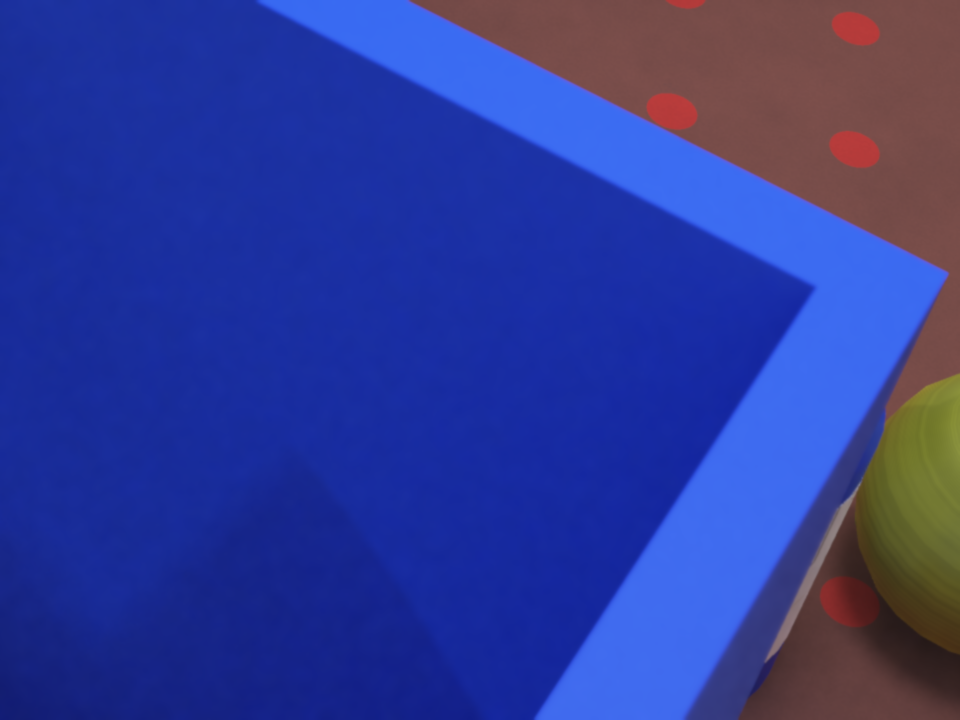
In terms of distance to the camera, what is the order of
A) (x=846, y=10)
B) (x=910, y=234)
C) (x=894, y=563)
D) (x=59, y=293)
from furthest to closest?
(x=846, y=10), (x=910, y=234), (x=894, y=563), (x=59, y=293)

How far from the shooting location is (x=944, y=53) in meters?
0.685

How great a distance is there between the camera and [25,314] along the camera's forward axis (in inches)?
15.28

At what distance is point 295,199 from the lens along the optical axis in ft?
1.109

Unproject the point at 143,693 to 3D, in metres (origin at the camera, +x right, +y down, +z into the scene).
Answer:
(-0.063, 0.063, 0.447)

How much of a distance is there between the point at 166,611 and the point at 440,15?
276 mm

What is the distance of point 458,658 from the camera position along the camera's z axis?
38.9cm

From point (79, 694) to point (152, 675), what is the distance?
0.025 metres

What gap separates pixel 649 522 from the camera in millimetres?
344

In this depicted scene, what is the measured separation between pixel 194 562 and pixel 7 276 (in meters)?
0.061

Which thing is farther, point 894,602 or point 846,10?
point 846,10

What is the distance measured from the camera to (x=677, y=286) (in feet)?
1.023

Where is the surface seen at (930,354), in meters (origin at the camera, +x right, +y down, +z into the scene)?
(0.115, -0.001, 0.606)

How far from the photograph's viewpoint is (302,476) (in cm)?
37.9

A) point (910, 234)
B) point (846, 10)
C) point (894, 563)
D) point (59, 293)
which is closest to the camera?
point (59, 293)

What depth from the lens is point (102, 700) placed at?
0.456 metres

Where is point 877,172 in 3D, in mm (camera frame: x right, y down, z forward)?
(108, -51, 647)

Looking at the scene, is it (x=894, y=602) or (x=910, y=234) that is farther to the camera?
(x=910, y=234)

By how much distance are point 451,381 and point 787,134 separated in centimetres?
32.4

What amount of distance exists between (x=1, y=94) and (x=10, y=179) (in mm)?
17

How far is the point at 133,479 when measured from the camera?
0.403 meters

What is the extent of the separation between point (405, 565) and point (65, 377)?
0.065m
